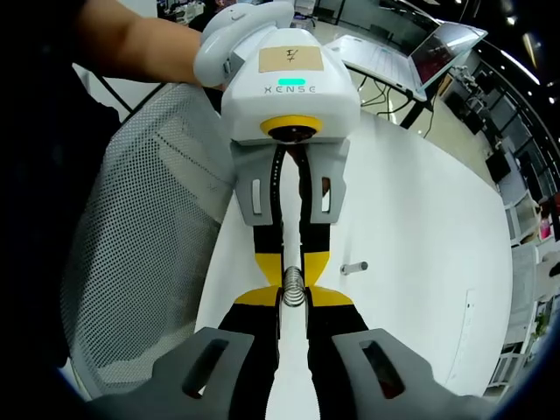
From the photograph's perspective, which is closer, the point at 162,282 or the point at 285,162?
the point at 162,282

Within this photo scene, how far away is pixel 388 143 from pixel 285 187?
0.297 m

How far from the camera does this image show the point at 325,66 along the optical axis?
5.5 centimetres

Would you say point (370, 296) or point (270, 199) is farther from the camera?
point (370, 296)

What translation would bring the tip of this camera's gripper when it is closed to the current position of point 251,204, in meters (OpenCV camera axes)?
(-0.029, -0.065, 0.004)

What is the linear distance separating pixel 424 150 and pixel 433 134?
2.126 metres

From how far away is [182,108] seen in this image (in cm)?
17.8

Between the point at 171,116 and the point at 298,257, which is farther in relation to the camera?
the point at 298,257

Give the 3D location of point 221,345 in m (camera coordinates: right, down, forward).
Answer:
(-0.024, 0.051, 0.052)

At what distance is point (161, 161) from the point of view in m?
0.180

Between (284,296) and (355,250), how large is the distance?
0.189 m

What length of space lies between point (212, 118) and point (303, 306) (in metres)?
0.293

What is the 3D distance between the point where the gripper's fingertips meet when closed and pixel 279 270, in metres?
0.021

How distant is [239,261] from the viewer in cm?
24.4

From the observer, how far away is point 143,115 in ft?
0.442

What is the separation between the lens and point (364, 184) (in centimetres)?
32.5

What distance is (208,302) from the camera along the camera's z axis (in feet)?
0.703

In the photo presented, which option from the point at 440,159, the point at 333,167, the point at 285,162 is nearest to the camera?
the point at 333,167

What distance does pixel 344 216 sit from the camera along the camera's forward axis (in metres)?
0.292

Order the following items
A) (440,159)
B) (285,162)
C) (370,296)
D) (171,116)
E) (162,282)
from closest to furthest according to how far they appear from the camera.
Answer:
1. (171,116)
2. (162,282)
3. (370,296)
4. (285,162)
5. (440,159)

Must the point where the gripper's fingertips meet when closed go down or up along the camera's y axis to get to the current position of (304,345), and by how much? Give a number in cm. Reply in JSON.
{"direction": "down", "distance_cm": 12.6}

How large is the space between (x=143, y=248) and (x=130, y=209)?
1.91 inches

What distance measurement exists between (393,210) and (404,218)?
0.031m

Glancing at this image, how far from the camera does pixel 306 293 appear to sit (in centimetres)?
10.6

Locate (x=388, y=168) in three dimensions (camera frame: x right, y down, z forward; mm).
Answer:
(222, -87, 353)

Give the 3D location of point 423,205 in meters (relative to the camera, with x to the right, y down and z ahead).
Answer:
(0.304, -0.007, 0.330)

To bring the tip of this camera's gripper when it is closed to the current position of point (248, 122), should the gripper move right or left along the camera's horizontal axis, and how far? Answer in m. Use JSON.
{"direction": "left", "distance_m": 0.020}
